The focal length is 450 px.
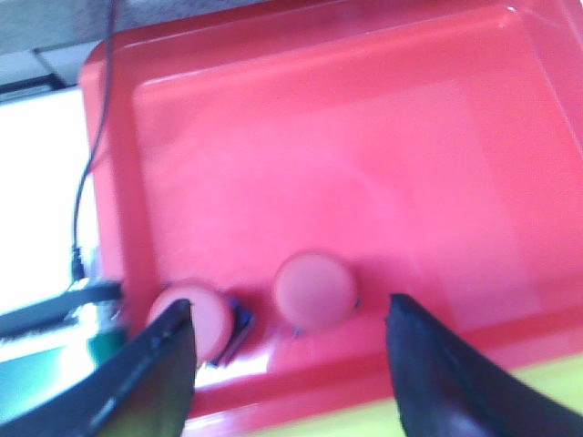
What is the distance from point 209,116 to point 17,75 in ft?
0.444

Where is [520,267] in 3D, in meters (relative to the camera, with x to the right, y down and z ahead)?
(0.142, 0.036, 0.277)

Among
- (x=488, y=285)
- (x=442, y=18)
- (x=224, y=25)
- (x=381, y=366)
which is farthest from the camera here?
(x=442, y=18)

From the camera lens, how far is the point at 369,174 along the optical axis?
30.1 centimetres

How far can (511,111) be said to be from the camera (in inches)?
12.18

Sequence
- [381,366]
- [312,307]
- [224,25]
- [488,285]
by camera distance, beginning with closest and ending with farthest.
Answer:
1. [312,307]
2. [381,366]
3. [488,285]
4. [224,25]

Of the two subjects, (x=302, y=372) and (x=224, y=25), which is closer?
(x=302, y=372)

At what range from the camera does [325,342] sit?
0.884 ft

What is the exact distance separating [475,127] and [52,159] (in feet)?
0.954

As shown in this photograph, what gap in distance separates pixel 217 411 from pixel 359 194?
156 millimetres

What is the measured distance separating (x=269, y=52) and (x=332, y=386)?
0.223 m

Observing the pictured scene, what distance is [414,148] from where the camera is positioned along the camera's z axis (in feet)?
1.000

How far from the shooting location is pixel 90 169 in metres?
0.275

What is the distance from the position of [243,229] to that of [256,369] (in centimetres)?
8.6

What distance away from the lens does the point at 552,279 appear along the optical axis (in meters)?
0.274

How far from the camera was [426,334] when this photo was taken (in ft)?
0.297

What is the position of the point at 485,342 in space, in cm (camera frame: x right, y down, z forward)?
(10.8, 7.4, 24.8)

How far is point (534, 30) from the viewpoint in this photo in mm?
317

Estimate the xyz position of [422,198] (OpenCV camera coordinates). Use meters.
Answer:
(0.088, -0.007, 0.295)

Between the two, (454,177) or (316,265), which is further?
(454,177)

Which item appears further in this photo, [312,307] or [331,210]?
[331,210]

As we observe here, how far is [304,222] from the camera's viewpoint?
0.293 m

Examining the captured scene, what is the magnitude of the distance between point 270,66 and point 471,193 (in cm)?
16.4
